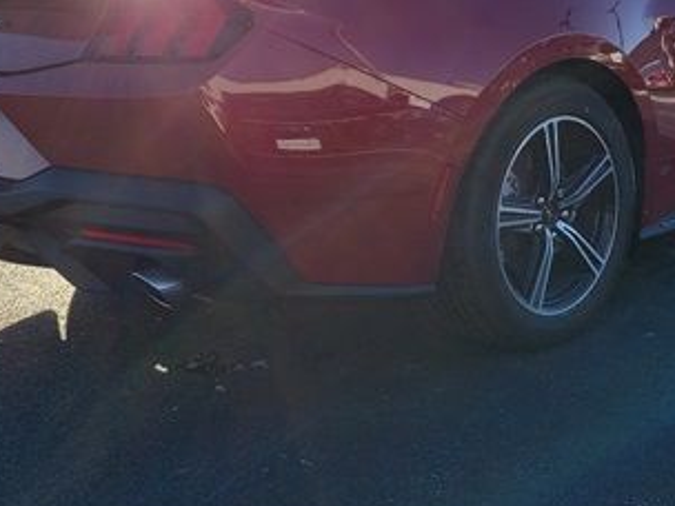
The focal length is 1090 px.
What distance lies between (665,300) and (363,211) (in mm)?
1390

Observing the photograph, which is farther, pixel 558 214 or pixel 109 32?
pixel 558 214

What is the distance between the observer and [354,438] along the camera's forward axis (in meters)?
2.71

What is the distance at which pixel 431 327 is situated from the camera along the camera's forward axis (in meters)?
3.43

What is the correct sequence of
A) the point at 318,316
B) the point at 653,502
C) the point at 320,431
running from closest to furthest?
the point at 653,502 < the point at 320,431 < the point at 318,316

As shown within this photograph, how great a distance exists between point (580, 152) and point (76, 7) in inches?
58.9

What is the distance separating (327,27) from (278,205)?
43 centimetres

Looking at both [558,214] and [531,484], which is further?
[558,214]

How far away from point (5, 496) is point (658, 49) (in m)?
2.19

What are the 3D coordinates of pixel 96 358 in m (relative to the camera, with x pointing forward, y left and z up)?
(3.29, 0.69, -0.30)

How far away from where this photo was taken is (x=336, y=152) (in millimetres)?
2593

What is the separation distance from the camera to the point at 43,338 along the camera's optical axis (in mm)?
3487

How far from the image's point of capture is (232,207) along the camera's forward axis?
8.28 feet

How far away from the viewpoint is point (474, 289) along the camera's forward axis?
2.97 m

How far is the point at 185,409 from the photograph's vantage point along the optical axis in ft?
9.59

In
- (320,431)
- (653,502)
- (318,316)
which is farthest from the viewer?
(318,316)

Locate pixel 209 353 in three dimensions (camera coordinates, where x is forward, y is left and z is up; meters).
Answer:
(3.28, 0.37, -0.29)

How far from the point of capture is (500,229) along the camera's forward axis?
305cm

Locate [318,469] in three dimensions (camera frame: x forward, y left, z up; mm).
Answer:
(2562, 39, -496)

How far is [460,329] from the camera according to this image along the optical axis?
3.11 metres

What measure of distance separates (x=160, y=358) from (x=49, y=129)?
847 millimetres

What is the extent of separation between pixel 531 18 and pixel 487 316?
834mm

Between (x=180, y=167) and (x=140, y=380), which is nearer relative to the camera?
(x=180, y=167)
